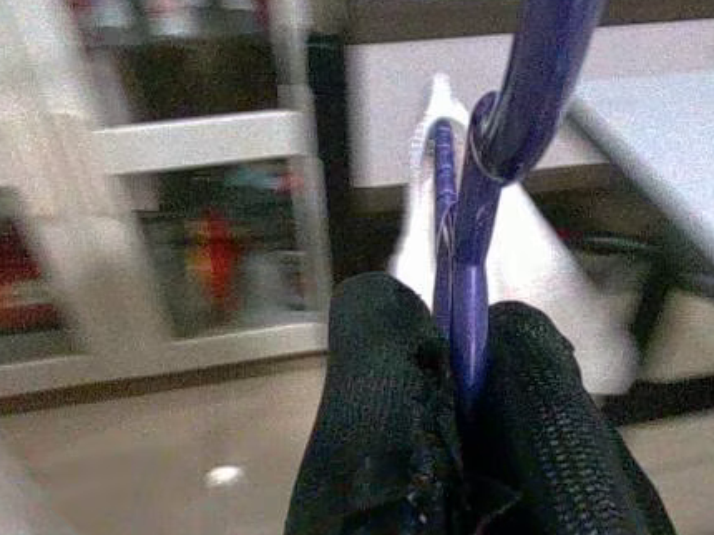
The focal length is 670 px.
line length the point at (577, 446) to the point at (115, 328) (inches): 38.5
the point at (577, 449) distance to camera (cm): 6.2
